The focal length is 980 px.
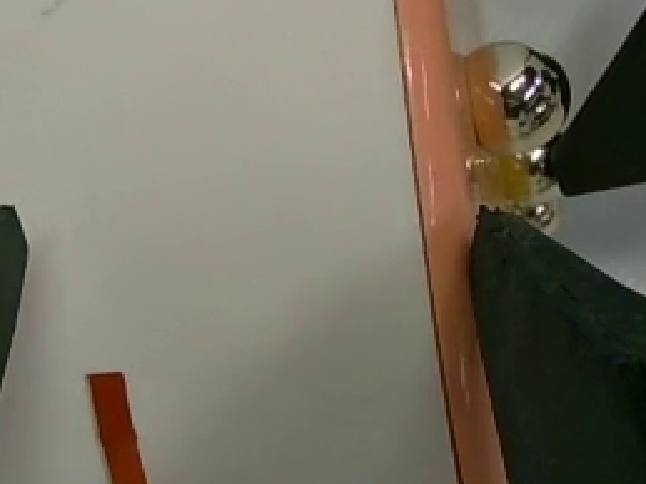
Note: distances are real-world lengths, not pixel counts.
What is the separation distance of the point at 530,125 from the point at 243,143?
0.062 meters

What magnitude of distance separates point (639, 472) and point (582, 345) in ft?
0.054

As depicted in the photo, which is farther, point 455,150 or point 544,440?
point 455,150

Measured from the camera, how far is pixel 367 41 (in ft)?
0.501

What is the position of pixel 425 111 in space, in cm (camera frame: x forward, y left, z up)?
(15.3, -1.6, 2.1)

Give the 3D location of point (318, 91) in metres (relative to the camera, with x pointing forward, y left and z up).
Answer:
(0.153, 0.001, 0.024)

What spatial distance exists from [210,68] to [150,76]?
0.035 feet

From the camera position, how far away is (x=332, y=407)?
0.158 m

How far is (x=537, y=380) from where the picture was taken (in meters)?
0.117

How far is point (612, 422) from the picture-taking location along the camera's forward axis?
0.303 feet

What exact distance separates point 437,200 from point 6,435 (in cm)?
8.4

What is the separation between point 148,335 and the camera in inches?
6.33

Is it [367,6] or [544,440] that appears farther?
[367,6]

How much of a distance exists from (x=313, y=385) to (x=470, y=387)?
0.080ft

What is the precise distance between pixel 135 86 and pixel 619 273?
27.4cm

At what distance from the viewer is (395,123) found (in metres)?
0.151

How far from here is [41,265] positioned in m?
0.165

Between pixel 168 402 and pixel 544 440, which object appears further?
pixel 168 402

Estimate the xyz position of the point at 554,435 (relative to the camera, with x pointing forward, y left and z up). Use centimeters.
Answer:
(11.1, -2.5, -2.1)

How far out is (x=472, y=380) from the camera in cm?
15.8

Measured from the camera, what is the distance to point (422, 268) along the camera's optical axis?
5.92 inches
